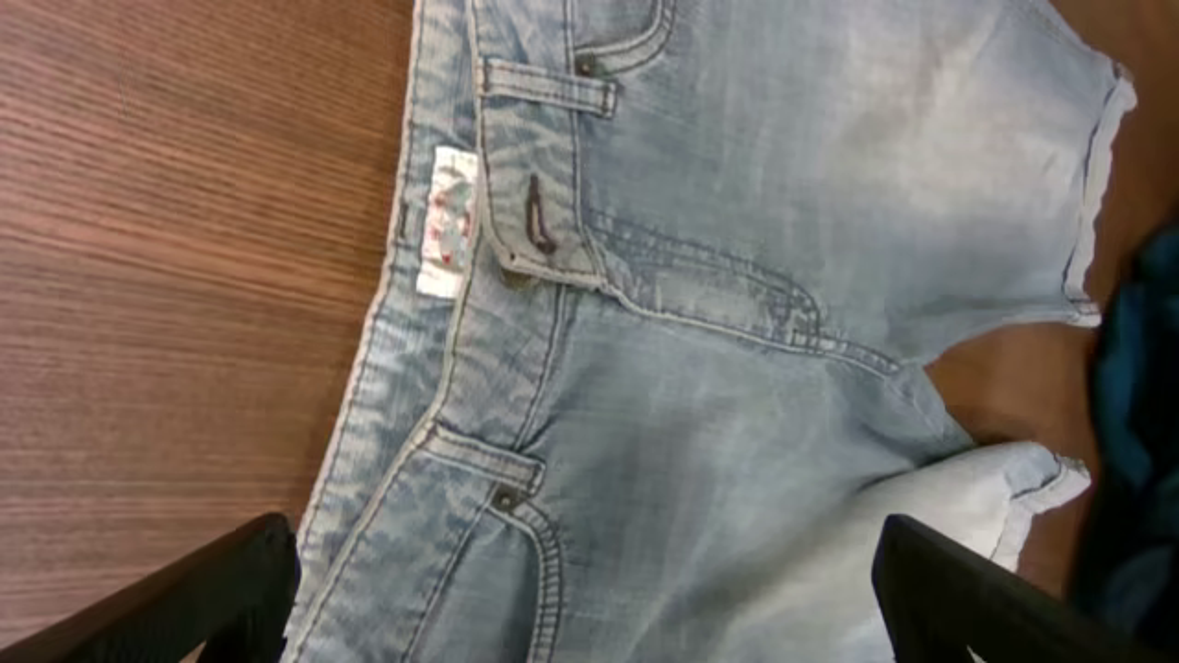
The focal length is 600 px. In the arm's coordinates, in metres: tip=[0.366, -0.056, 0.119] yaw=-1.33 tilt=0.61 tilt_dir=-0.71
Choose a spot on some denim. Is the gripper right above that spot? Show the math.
Denim: pixel (793, 177)
Where the gripper would land: (398, 388)
Offset right in the image ≈ 0.191 m
Offset up in the image ≈ 0.088 m
Image right, in the arm's axes = (cos(yaw), sin(yaw)) = (cos(-1.33), sin(-1.33)) = (0.238, -0.971)
Image up, in the arm's axes = (-sin(yaw), cos(yaw)) = (0.971, 0.238)
Move = offset right × image right + offset up × image up = 0.191 × (0.238, -0.971) + 0.088 × (0.971, 0.238) = (0.131, -0.165) m
Goal = tip + move = (0.366, -0.056) + (0.131, -0.165) = (0.497, -0.221) m
Distance to move = √(0.131² + (-0.165)²) = 0.211 m
Lined up (within 0.02 m)? 0.211 ≥ 0.02, so no
